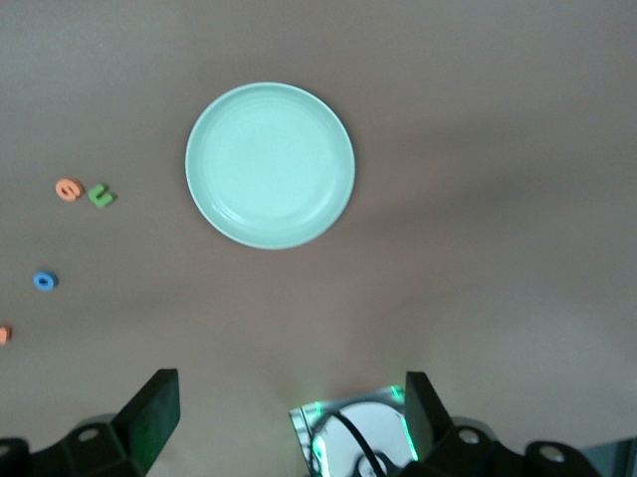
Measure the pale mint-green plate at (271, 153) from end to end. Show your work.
True span ≈ 19.8 cm
Endpoints: (185, 165), (353, 165)
Apparent span = 353 − 185 = 168 px
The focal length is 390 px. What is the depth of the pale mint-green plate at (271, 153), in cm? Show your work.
Depth = focal length × true span ÷ apparent span = 390 × 19.8 ÷ 168 = 46.0 cm
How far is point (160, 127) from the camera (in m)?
0.451
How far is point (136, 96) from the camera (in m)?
0.436
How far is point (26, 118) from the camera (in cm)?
43.5
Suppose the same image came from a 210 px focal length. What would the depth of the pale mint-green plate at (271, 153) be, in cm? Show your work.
Depth = focal length × true span ÷ apparent span = 210 × 19.8 ÷ 168 = 24.8 cm
